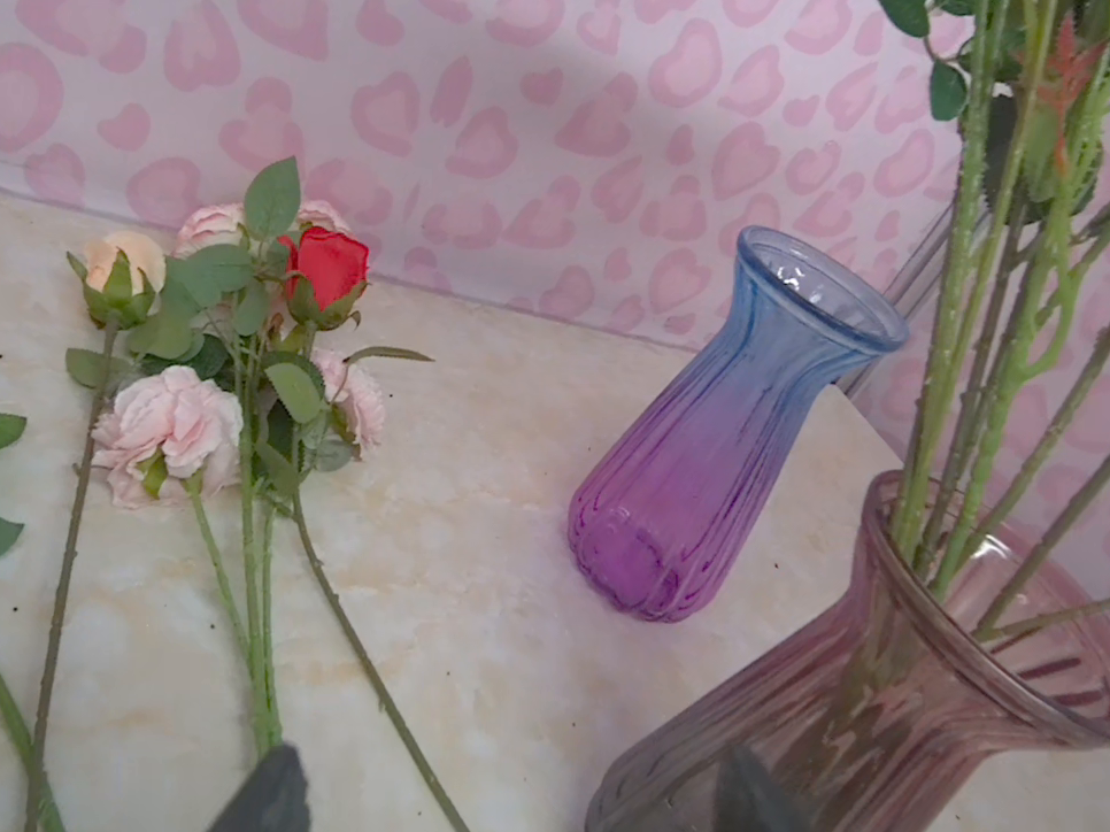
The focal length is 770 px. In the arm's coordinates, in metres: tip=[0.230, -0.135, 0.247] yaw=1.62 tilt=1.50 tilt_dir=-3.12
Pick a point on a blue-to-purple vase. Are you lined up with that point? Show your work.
Blue-to-purple vase: at (719, 437)
Where the gripper would land if lowered vertically: below the picture
Offset right in the picture ≈ 0.186 m
Offset up in the picture ≈ 0.291 m
Picture right, in the arm's axes = (cos(yaw), sin(yaw)) = (cos(1.62), sin(1.62)) = (-0.049, 0.999)
Picture up, in the arm's axes = (-sin(yaw), cos(yaw)) = (-0.999, -0.049)
Move = offset right × picture right + offset up × picture up = 0.186 × (-0.049, 0.999) + 0.291 × (-0.999, -0.049) = (-0.300, 0.172) m
New position = tip + move = (0.230, -0.135) + (-0.300, 0.172) = (-0.070, 0.037) m
Length of the move = √((-0.300)² + 0.172²) = 0.346 m
Lined up (within 0.02 m)? 0.346 ≥ 0.02, so no
